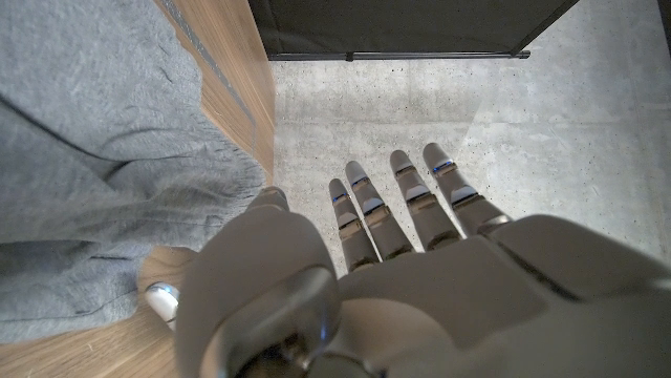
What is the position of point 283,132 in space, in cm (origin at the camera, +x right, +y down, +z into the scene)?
(-19.1, -22.3, 84.1)

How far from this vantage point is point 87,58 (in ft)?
0.555

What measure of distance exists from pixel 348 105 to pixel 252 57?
37.6 cm

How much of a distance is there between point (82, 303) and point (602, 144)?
4.739ft

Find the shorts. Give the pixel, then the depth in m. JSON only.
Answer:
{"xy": [94, 180], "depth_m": 0.179}

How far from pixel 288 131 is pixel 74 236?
719 millimetres

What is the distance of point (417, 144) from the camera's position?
86.5 centimetres

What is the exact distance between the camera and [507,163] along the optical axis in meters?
0.874

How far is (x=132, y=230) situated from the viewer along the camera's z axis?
0.203 m

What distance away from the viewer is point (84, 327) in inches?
6.90

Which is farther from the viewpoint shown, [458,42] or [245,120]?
[458,42]

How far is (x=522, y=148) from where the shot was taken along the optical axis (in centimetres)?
88.2

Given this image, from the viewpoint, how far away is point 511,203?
0.862 meters

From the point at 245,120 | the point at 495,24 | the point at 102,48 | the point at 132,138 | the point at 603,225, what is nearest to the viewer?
the point at 102,48

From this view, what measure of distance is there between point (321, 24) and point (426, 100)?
46.0cm

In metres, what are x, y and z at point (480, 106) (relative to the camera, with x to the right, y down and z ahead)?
(0.553, -0.328, 0.889)

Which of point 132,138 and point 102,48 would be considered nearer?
point 102,48

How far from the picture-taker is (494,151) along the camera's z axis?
0.875m
